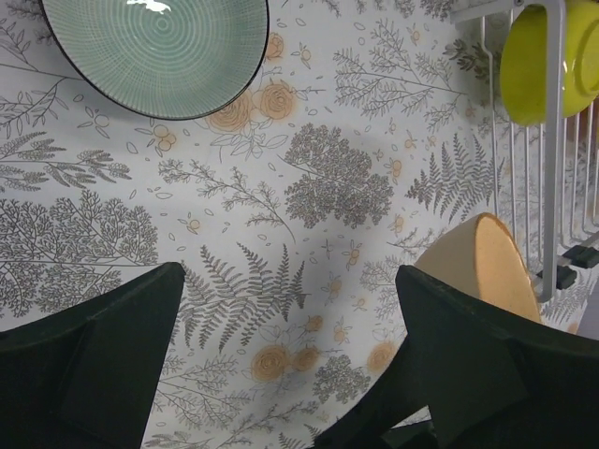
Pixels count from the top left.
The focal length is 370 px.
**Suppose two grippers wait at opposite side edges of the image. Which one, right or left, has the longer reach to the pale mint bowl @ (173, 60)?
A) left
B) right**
B) right

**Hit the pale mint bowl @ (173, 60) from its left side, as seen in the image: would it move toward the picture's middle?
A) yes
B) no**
A) yes

